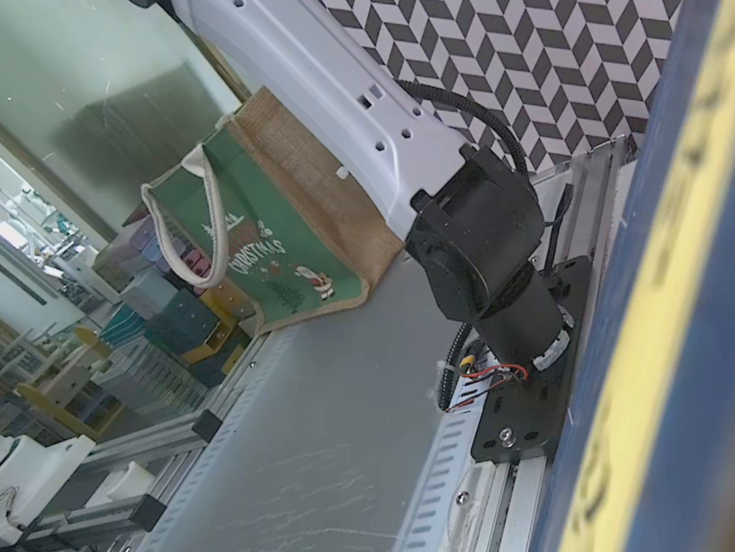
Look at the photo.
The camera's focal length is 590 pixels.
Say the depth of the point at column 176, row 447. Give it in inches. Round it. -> About 29 inches.
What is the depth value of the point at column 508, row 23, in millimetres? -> About 578 millimetres.
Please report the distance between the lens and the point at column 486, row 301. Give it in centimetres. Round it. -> About 35 centimetres.
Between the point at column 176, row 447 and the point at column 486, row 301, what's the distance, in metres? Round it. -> About 0.51 metres.
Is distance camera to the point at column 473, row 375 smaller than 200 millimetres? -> No.
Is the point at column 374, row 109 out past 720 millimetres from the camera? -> No.
